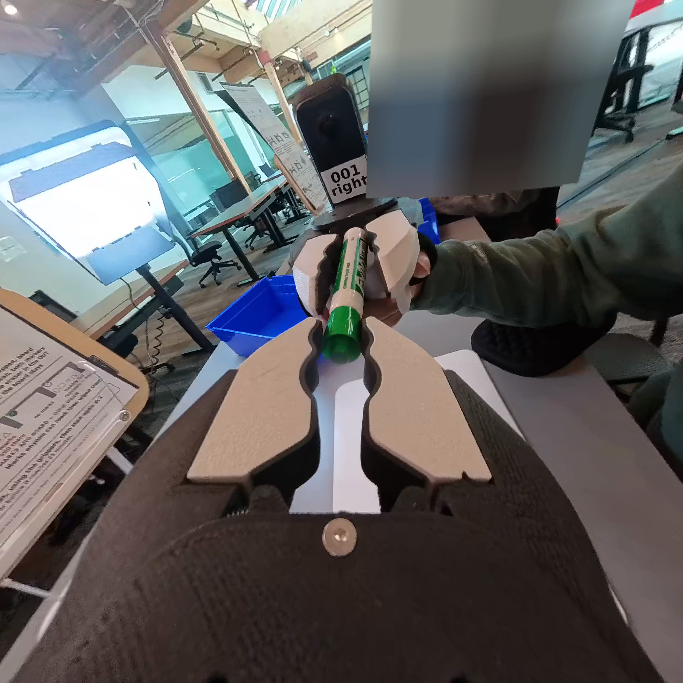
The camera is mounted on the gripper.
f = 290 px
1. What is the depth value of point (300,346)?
about 11 cm
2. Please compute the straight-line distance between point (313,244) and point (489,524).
about 19 cm
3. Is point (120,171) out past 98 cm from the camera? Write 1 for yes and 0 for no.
0
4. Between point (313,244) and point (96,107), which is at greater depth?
point (96,107)
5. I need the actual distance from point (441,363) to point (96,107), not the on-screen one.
about 695 cm
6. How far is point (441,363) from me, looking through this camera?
about 44 cm
